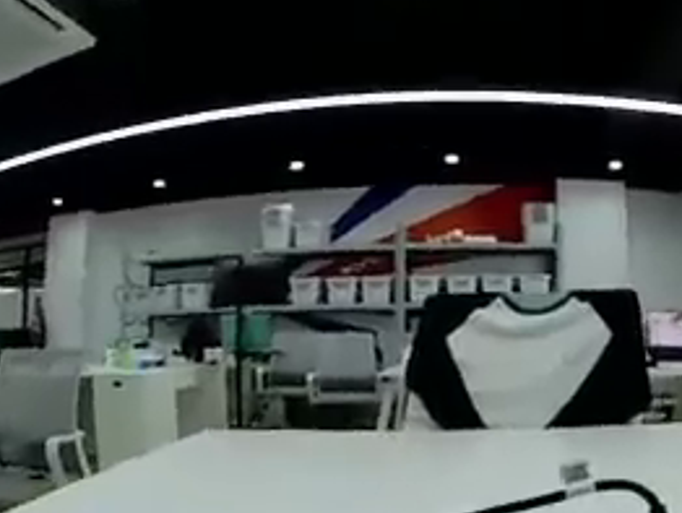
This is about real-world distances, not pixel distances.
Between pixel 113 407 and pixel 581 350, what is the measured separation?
9.357 feet

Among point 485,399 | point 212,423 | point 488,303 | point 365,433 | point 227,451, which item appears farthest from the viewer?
point 212,423

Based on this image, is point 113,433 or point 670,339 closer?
point 670,339

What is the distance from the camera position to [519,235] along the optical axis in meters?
4.959

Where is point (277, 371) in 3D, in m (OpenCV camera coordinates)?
(-0.585, 0.986, 4.800)

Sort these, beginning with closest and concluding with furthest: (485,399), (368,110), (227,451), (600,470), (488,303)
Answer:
(600,470), (227,451), (485,399), (488,303), (368,110)

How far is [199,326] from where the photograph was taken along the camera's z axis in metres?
5.260

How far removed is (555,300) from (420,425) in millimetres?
363

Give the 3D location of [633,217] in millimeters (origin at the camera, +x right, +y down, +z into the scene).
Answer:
(2748, -463, 4714)

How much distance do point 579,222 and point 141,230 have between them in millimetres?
4490

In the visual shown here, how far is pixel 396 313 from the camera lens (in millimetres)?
4972

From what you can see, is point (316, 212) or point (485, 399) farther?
point (316, 212)

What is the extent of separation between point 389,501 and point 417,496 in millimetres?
32

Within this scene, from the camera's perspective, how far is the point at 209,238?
218.99 inches

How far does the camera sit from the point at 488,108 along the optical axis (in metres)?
4.324

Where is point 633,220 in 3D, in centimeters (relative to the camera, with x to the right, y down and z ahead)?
(274.5, -43.7, 470.6)

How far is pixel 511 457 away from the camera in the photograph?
24.37 inches

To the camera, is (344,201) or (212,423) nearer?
(212,423)

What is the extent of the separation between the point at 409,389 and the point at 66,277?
574.1 centimetres

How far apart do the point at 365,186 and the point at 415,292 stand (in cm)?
118.2

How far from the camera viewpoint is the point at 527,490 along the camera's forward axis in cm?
46.0

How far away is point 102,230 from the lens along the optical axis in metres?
5.848

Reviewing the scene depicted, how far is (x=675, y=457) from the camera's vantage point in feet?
1.789
